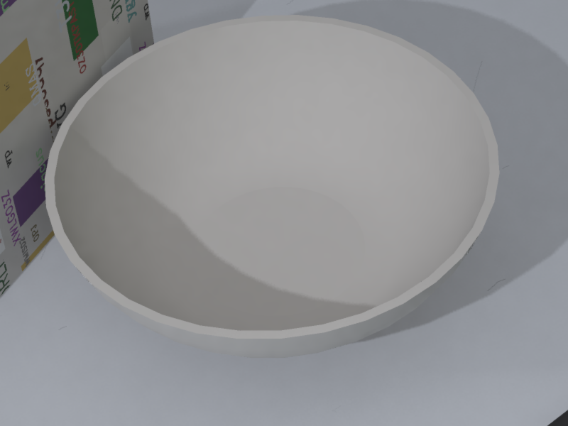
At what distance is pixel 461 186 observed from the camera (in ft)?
1.763

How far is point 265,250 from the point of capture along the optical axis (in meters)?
0.554

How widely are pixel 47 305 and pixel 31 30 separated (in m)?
0.093

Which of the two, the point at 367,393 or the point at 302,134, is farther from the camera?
the point at 302,134

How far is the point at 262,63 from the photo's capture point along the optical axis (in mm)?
577

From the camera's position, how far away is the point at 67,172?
1.755 ft

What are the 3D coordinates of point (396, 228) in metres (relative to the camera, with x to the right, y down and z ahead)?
(0.037, 0.005, 0.554)

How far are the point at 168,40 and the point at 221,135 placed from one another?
38 mm

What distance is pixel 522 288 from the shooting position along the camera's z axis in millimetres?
542

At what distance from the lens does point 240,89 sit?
57.9cm

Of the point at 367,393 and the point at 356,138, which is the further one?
the point at 356,138

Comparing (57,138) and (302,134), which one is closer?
(57,138)

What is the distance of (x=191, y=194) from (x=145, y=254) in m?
0.033

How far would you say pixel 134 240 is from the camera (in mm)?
550

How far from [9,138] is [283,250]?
0.098 m

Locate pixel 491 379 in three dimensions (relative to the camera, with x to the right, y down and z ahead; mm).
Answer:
(64, 52, 517)

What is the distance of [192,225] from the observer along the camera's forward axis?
0.563 m

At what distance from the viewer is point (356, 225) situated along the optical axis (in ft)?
1.835

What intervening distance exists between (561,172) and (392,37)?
0.076 metres

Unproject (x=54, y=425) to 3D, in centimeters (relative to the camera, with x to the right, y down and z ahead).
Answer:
(-7.1, 6.6, 51.5)

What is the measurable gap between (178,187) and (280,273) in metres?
0.051
